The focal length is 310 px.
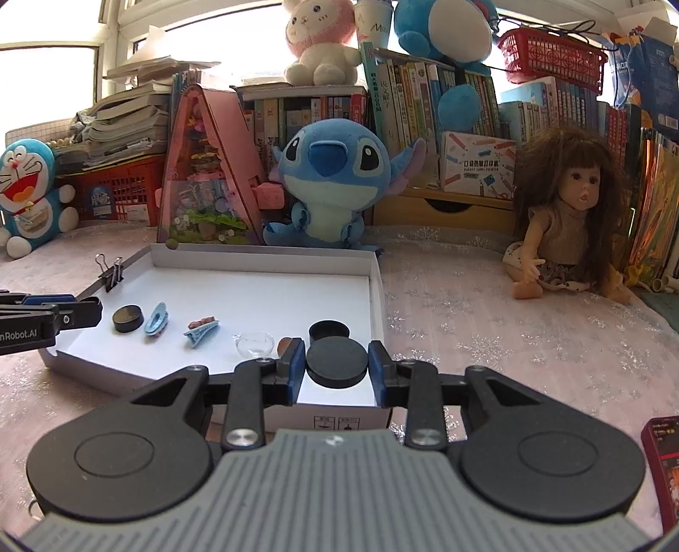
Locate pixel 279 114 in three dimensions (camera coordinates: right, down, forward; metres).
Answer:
(-0.094, -0.265, 0.487)

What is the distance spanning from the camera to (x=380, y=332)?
245mm

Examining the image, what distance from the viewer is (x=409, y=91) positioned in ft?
1.525

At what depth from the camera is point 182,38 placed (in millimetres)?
592

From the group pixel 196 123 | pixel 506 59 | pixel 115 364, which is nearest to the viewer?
pixel 115 364

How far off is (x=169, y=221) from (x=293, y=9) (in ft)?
1.621

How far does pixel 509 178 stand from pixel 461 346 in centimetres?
32.1

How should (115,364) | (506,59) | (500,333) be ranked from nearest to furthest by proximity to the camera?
(115,364)
(500,333)
(506,59)

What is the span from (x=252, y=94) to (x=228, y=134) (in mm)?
130

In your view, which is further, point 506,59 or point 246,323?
point 506,59

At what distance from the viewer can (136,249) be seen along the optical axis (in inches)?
17.19

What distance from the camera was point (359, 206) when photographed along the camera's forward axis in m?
0.398

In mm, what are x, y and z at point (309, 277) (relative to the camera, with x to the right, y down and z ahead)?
(-31, 9, 368)

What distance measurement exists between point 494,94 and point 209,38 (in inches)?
26.45

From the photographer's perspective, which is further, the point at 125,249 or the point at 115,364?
the point at 125,249

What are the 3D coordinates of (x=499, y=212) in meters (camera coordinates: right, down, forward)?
(0.261, -0.092, 0.449)

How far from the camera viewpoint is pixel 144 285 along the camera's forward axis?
1.100 feet

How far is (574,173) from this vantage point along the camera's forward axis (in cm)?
30.8

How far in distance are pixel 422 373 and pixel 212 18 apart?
888 mm

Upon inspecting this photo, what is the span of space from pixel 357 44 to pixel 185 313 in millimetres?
541

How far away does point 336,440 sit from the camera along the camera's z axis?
5.6cm

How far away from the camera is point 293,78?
0.474m

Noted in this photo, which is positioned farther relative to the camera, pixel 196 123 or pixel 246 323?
pixel 196 123
